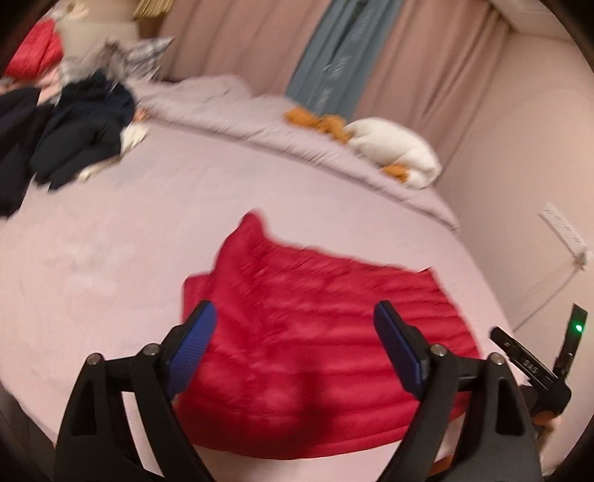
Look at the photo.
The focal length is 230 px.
[request] Now find how far the spot at pixel (292, 370) is from the spot at pixel (247, 74). (Unit: centimeters) Tell me briefly.
[reply] Estimated: 153.0 cm.
[request] What distance is the spot at pixel (315, 89) from the camera at? (Unit: centimeters) Tell me briefly.
[reply] 119.4 cm.
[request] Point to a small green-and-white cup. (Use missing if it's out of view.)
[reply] missing
[request] how much behind the red quilted garment located at (316, 334) is the spot at pixel (319, 231)
(Unit: centimeters) Tell me briefly. (Use missing if it's out of view.)
[reply] Depth difference is 28.5 cm.
